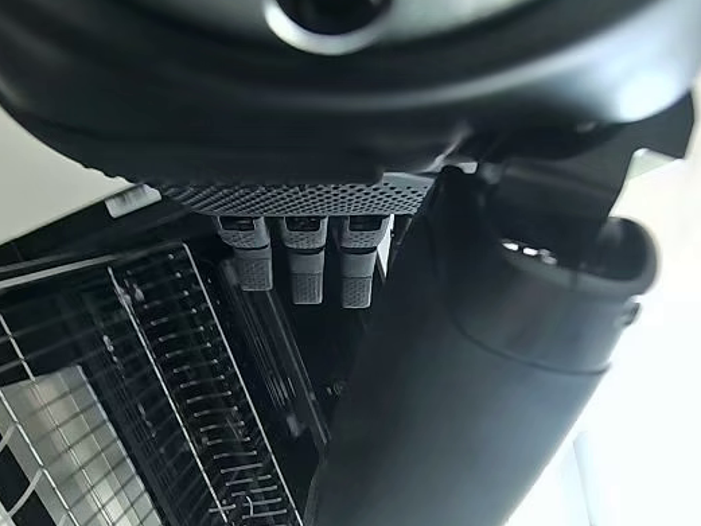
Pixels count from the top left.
Along the camera's viewing axis, the spot at (431, 371) is 0.07 m out.
Along the camera's viewing axis, the spot at (300, 154) is 0.06 m out.
Along the camera's viewing axis, the spot at (150, 154) is 0.06 m out.
Along the camera's viewing axis, the spot at (267, 190) is 0.10 m out.
